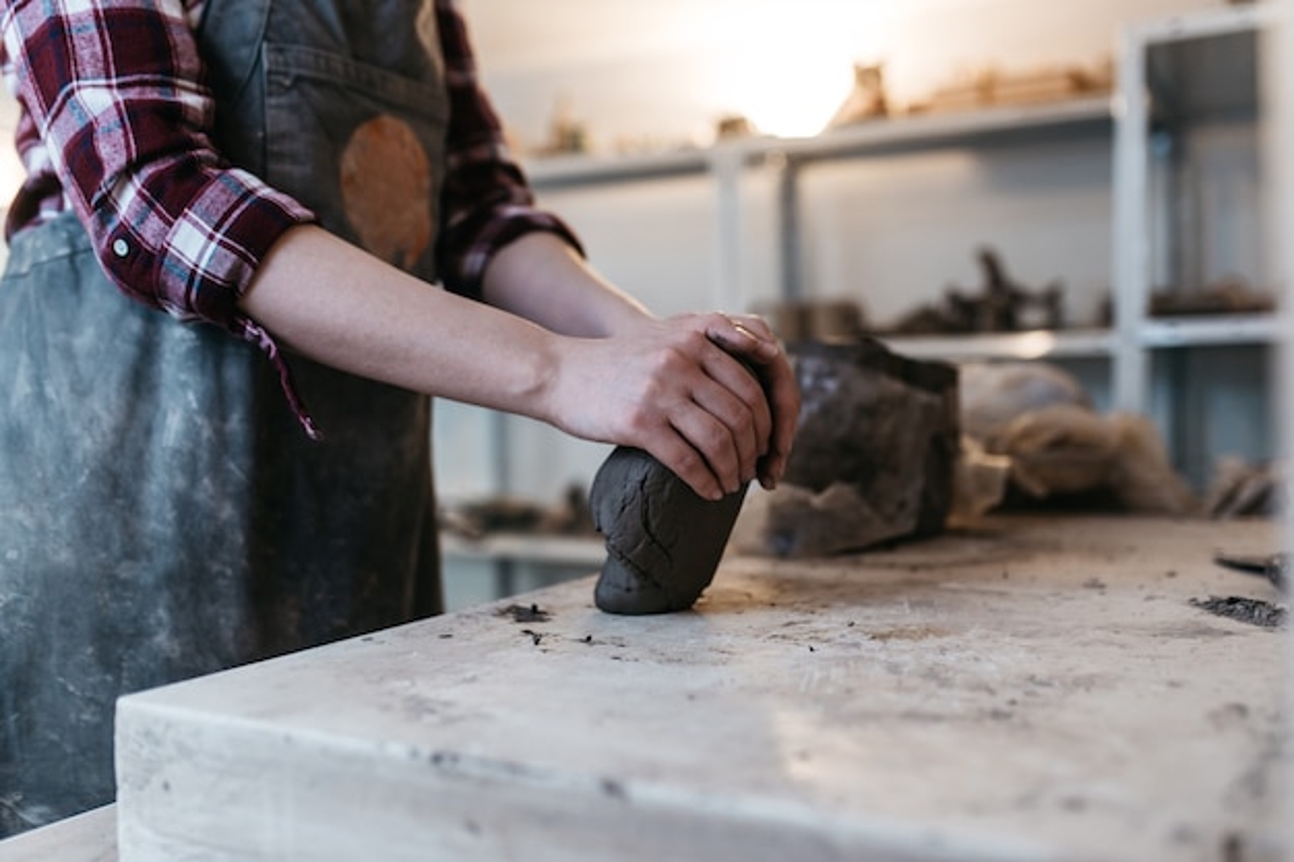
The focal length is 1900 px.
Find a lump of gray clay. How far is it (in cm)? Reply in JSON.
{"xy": [656, 536], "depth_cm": 126.9}
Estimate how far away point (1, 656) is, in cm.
134.9
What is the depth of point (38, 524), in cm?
133.4
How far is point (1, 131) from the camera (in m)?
1.453
